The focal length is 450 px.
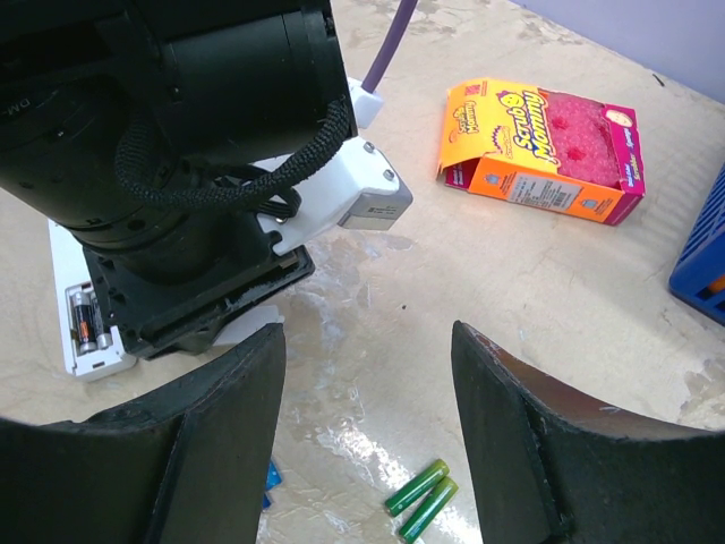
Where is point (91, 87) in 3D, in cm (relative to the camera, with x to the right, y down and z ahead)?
(-7.5, -5.1, 11.8)

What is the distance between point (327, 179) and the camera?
20.4cm

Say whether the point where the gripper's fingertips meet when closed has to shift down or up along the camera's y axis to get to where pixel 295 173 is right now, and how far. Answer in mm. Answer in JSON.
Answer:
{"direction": "up", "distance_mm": 48}

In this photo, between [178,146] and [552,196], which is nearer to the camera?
[178,146]

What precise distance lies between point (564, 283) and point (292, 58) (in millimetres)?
294

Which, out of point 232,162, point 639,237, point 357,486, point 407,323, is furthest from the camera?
point 639,237

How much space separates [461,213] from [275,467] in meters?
0.238

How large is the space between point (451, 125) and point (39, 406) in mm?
367

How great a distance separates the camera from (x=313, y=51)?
0.381ft

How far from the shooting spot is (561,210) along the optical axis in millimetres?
373

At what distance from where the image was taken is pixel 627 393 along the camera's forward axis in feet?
1.010

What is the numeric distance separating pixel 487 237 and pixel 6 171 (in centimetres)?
30.9

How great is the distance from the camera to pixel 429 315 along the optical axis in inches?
12.78

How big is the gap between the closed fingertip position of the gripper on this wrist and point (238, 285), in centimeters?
8.7

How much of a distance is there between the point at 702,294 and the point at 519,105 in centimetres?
20.6

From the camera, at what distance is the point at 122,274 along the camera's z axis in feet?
0.677

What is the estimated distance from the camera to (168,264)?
187mm

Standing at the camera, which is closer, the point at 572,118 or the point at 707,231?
the point at 707,231

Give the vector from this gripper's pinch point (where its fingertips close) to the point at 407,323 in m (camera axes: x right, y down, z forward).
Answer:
(0.027, 0.014, 0.171)

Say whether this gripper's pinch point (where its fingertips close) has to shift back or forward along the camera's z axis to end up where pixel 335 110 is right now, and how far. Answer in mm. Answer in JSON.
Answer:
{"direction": "back", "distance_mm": 23}

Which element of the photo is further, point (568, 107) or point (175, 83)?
point (568, 107)

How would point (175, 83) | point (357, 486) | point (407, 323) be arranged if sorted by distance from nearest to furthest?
point (175, 83), point (357, 486), point (407, 323)

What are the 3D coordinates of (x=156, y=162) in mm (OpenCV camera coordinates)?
(-69, -38, 143)

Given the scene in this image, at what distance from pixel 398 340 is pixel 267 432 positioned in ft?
0.646

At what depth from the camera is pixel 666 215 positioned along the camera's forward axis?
0.388 metres

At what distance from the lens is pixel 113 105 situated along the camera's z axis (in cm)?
12.5

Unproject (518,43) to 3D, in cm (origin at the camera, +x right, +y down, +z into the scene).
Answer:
(16.3, -26.2, 49.1)
